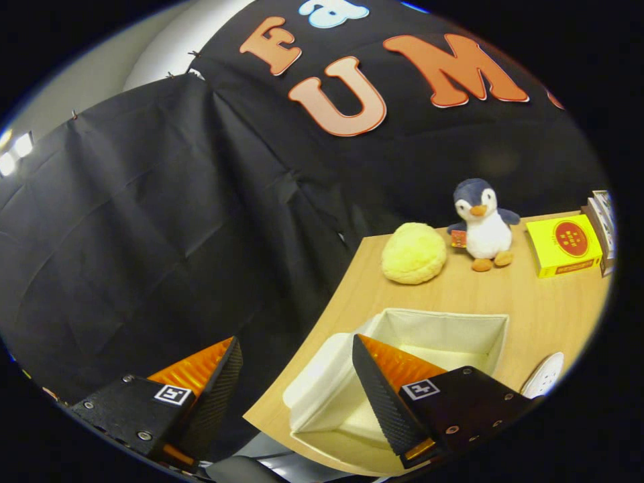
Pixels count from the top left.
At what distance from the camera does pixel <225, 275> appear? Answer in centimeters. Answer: roughly 74.0 centimeters
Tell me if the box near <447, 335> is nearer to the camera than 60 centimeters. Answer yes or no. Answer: yes
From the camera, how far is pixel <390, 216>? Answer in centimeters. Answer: roughly 87.3 centimeters
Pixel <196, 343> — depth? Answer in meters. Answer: roughly 0.602 meters
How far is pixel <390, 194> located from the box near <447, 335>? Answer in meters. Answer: roughly 0.652 meters
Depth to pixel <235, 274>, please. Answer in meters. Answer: roughly 0.767 meters
